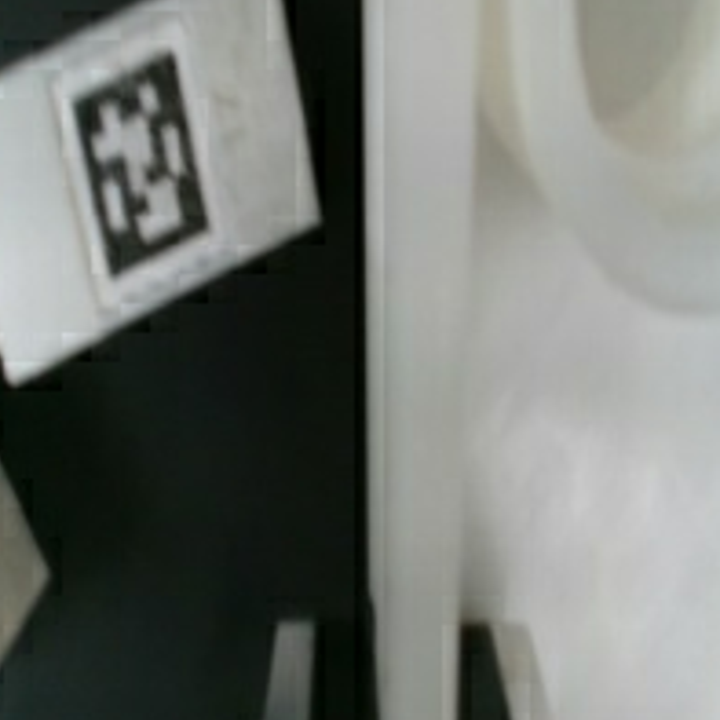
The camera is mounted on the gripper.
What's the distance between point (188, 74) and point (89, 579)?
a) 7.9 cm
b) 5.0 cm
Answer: a
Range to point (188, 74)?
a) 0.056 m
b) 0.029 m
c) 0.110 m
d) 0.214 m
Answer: c
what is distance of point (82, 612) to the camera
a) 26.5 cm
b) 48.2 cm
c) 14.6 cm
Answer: c
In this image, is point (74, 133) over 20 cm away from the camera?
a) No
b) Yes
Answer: a
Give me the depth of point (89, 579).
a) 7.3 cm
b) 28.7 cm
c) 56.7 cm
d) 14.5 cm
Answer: d
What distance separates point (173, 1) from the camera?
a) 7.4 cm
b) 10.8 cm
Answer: b
